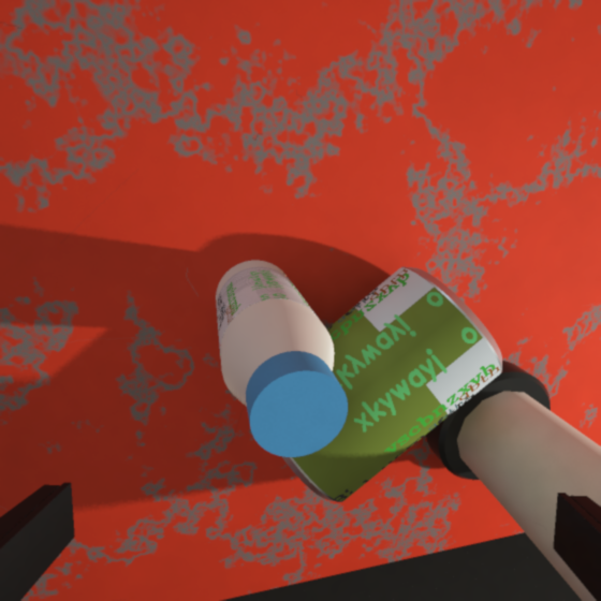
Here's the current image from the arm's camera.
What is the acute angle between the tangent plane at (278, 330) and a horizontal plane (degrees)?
69
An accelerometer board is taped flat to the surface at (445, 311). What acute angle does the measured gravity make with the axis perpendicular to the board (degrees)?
43
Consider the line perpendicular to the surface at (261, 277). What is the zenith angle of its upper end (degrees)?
90
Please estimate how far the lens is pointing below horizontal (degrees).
67
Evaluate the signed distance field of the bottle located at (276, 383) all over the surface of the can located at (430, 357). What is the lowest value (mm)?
8
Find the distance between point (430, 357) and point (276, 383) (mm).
90
